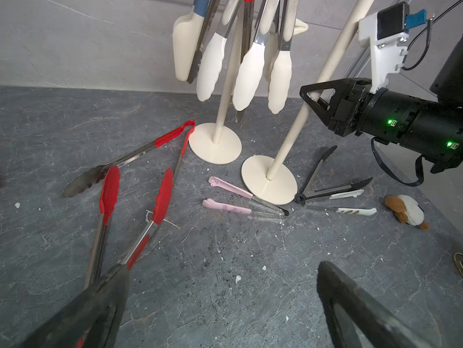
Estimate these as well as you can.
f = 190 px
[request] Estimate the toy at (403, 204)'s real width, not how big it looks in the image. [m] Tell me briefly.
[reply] The toy at (403, 204) measures 0.059 meters across.
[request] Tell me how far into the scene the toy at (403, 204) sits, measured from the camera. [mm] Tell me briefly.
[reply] The camera is separated from the toy at (403, 204) by 473 millimeters.
